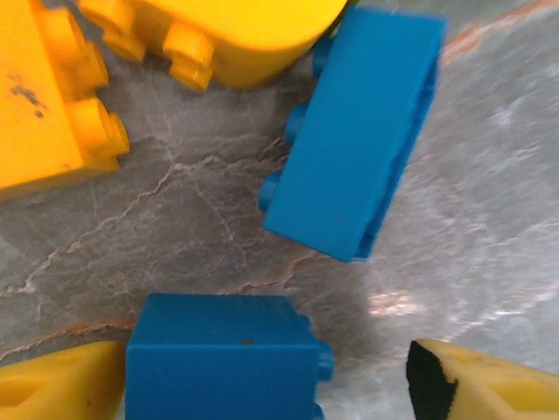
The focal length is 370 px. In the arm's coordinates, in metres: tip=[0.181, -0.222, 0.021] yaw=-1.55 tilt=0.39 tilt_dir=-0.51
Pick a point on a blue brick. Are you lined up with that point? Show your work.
Blue brick: at (219, 373)
Spot straight below the gripper: (261, 360)
Offset right in the picture ≈ -0.012 m
Offset up in the picture ≈ 0.008 m (measured parallel to the ground, though from here the point appears below the landing spot)
Picture right, in the arm's axes = (cos(yaw), sin(yaw)) = (cos(-1.55), sin(-1.55)) = (0.021, -1.000)
Picture up, in the arm's axes = (-sin(yaw), cos(yaw)) = (1.000, 0.021)
Move = offset right · picture right + offset up · picture up = -0.012 · (0.021, -1.000) + 0.008 · (1.000, 0.021) = (0.008, 0.012) m
Goal = tip + move = (0.181, -0.222) + (0.008, 0.012) = (0.189, -0.210) m
Distance to move = √(0.008² + 0.012²) = 0.014 m
Lined up (within 0.02 m)? 0.014 < 0.02, so yes
